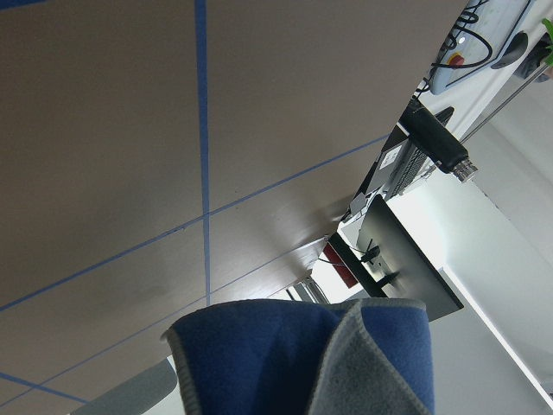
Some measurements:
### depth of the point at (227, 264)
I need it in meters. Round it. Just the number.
0.88

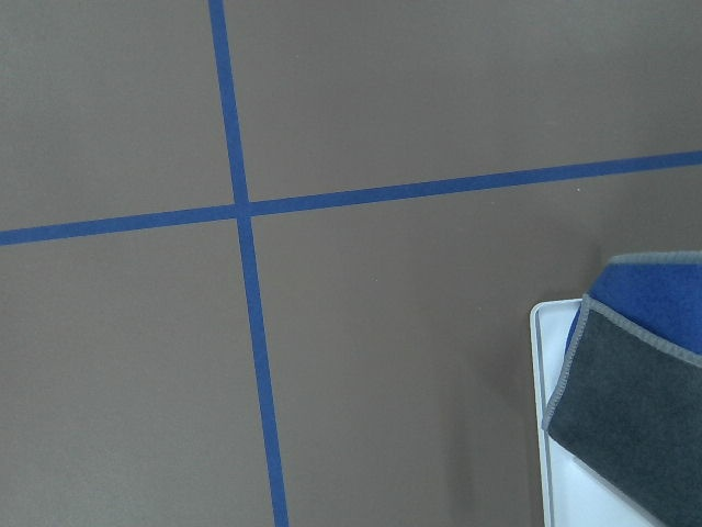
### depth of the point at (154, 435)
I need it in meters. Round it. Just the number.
0.37

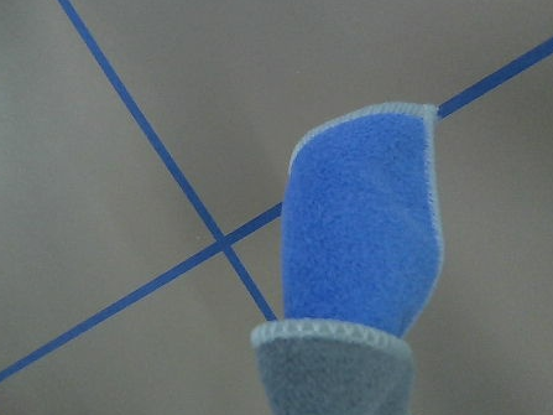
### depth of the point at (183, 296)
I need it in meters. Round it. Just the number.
0.56

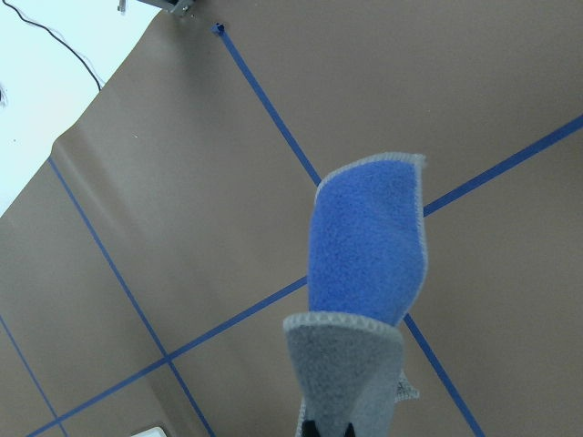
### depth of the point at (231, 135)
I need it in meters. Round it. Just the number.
0.55

